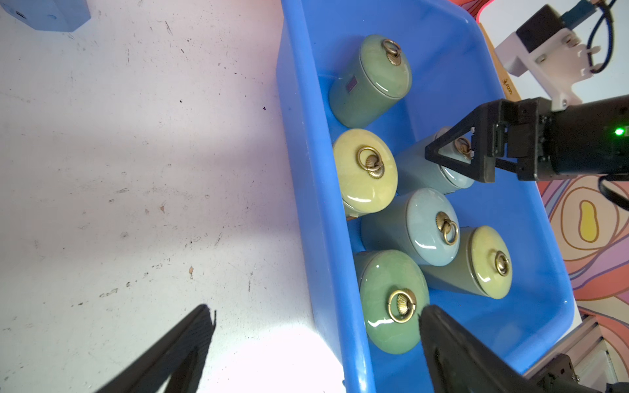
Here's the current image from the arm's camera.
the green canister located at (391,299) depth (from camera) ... 188 mm.
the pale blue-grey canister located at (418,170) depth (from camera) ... 289 mm.
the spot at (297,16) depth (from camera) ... 180 mm.
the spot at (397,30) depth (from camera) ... 292 mm.
